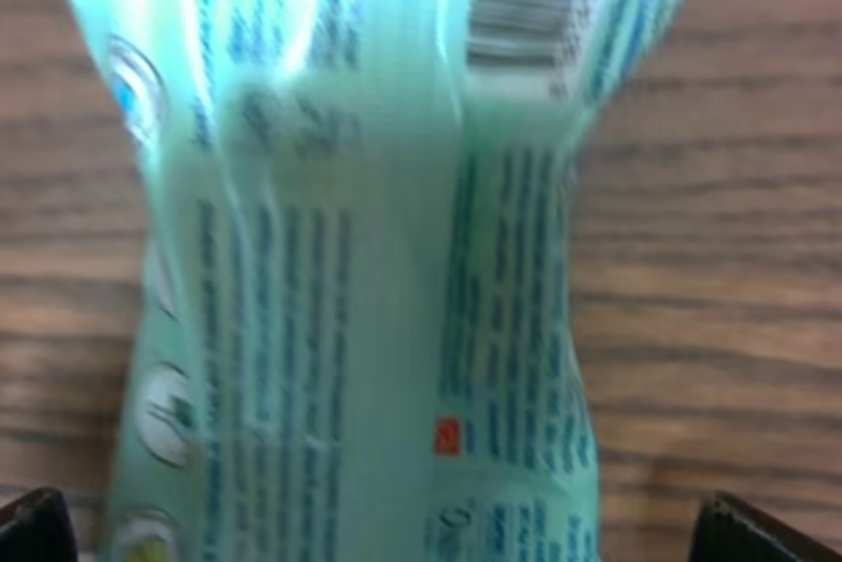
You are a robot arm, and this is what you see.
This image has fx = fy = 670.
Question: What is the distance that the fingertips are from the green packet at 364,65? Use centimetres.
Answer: around 6.2 cm

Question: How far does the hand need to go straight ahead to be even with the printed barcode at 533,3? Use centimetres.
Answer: around 1.0 cm

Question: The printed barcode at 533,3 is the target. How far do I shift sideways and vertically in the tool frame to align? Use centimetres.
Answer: right by 1.8 cm / up by 6.8 cm

